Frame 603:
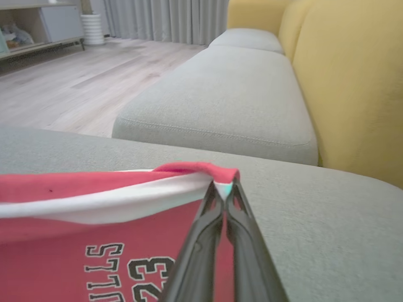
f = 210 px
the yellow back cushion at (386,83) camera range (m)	0.36
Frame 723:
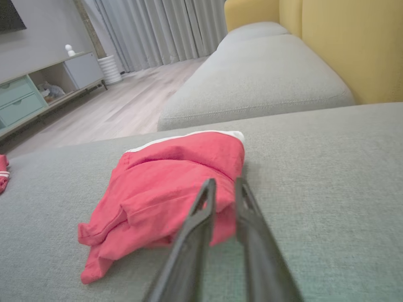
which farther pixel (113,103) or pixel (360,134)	pixel (113,103)
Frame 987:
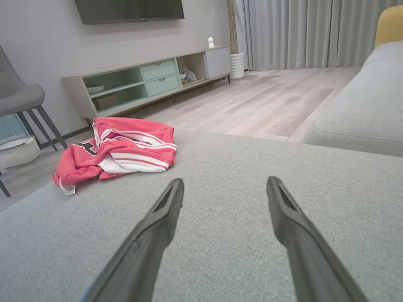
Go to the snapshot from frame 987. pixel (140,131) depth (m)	0.49
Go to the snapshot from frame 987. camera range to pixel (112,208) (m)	0.30
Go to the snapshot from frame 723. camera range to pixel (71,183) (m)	0.33
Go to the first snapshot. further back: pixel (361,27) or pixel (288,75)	pixel (288,75)
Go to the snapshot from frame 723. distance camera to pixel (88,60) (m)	2.76
